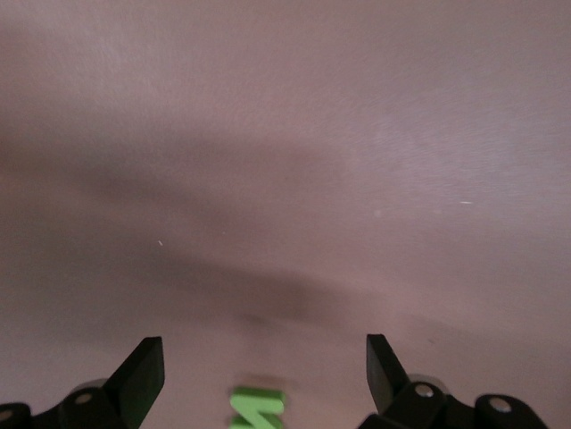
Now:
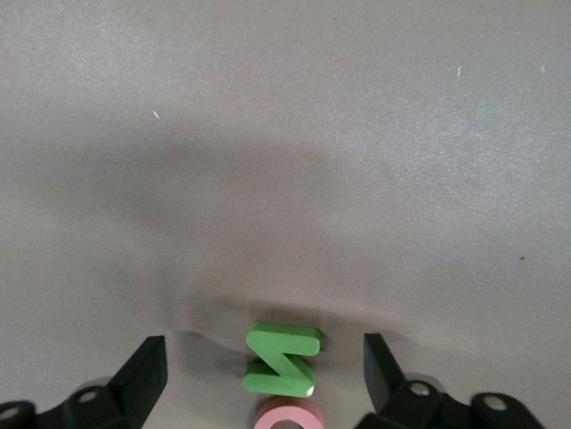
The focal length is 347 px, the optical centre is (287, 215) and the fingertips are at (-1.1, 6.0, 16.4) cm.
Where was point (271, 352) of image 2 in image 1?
[249, 410]
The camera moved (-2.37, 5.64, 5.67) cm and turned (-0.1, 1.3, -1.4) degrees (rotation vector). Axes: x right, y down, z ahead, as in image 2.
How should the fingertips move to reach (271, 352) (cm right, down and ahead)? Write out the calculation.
In image 1: (249, 410)
Lens distortion: small
Corrected for the turn = (249, 410) rotated by (0.1, -1.3, 1.4) degrees = (236, 409)
Parallax in y = 409 - 352 = 57 px
Pixels from centre = 409 - 215 = 194 px
Depth = (focal length * move down - pixels from centre * move ahead) / parallax = (347 * 5.64 - 194 * 5.67) / 57 = (1957.08 - 1099.98) / 57 = 857.1 / 57 = 15.0 cm
Right of the camera = (x - centre x) * depth / focal length = (271 - 287) * 15.0 / 347 = -0.7 cm
Down from the camera = (y - centre y) * depth / focal length = (352 - 215) * 15.0 / 347 = 5.9 cm
From the fingertips = (right, down, depth) - fingertips = (-0.7, 5.9, 15.0) - (-1.1, 6.0, 16.4) = (0.4, -0.1, -1.4) cm
Would the fingertips close on that exact spot? yes
